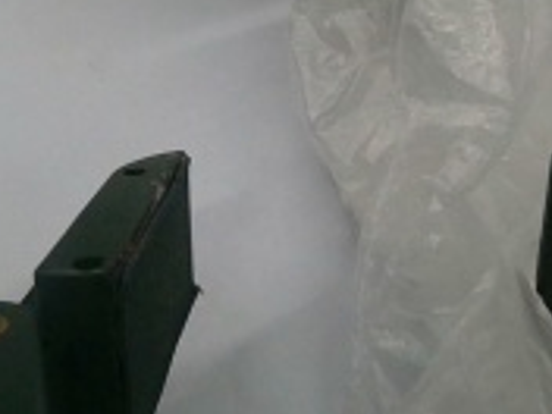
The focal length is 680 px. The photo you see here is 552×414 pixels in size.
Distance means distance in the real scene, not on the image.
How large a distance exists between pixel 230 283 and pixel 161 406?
0.082ft

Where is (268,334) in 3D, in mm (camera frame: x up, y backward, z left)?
(-22, -123, 1)

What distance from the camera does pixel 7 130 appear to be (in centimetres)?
14.9

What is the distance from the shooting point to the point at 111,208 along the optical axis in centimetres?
8.1

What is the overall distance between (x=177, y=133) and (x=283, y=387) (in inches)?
2.38

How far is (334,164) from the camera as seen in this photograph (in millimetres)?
141

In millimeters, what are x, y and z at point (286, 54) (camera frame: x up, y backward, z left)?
(37, -163, -3)

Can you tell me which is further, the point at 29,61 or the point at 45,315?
the point at 29,61

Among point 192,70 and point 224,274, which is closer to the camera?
point 224,274

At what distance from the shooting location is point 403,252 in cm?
12.9

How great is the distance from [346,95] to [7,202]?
0.074 metres

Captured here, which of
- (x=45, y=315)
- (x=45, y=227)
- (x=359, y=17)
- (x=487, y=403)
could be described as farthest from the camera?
(x=359, y=17)

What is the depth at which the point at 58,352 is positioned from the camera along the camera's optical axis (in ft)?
0.223

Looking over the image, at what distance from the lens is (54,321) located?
0.067m

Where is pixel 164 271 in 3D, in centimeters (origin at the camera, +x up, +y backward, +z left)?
(-0.8, -8.3, 1.3)

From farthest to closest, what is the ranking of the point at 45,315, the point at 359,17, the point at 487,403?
the point at 359,17 → the point at 487,403 → the point at 45,315

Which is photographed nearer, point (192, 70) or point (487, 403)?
point (487, 403)

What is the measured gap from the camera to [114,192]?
85 mm

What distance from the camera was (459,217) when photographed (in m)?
0.132

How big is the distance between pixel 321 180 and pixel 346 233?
0.045 feet

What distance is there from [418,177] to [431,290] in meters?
0.025

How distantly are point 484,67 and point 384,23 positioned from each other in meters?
0.025

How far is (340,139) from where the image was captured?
0.474ft
